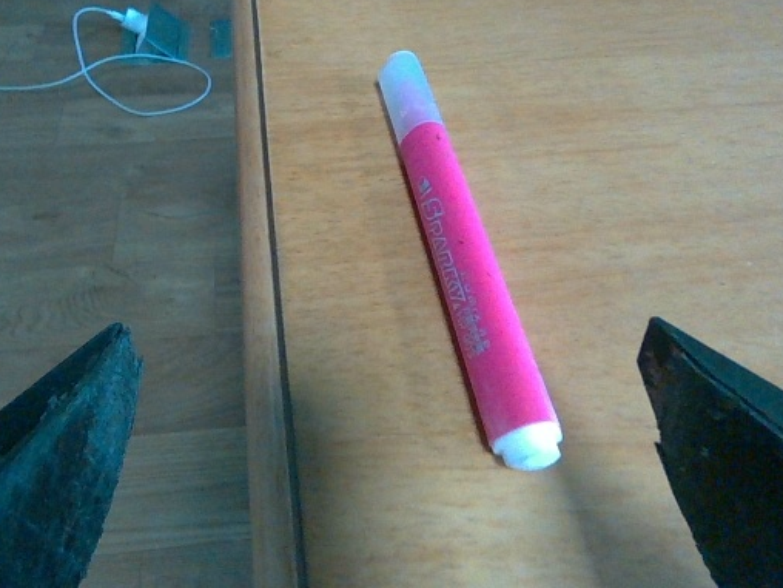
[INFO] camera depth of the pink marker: 157 millimetres
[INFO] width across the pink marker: 16 millimetres
